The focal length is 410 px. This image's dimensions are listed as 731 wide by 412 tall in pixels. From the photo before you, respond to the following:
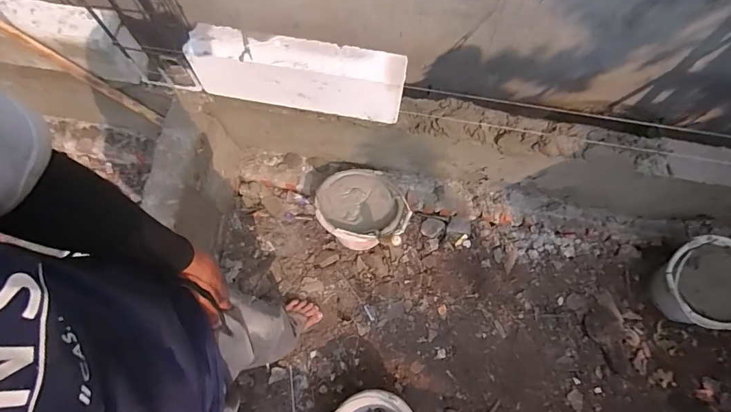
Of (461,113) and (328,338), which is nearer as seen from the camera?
(461,113)

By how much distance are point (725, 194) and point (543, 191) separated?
0.453m

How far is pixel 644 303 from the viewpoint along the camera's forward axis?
50.93 inches

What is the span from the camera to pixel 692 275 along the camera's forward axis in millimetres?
1139

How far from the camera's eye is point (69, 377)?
8.56 inches

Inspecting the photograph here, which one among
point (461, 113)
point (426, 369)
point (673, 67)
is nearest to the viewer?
point (461, 113)

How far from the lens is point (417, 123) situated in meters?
1.166

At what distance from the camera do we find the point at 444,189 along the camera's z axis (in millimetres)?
1428

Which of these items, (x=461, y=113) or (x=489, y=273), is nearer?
(x=461, y=113)

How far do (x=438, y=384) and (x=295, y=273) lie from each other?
22.30 inches

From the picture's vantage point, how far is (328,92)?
1.091 m

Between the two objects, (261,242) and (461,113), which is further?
(261,242)

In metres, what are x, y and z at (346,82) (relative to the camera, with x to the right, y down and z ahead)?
(-0.048, -0.311, 1.042)

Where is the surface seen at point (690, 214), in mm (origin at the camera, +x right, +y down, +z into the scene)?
(976, 26, 1243)

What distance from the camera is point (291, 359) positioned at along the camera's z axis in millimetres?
1279

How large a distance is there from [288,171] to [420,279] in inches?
23.14

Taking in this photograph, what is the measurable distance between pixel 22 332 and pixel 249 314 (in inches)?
23.72

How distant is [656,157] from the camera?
1087 mm

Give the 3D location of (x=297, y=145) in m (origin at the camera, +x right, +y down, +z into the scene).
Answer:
(-0.232, -0.206, 1.393)

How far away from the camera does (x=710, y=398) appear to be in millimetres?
1173

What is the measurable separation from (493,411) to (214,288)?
0.986 m

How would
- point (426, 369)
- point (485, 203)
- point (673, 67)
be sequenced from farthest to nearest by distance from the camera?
1. point (673, 67)
2. point (485, 203)
3. point (426, 369)

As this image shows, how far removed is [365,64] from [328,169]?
493 millimetres
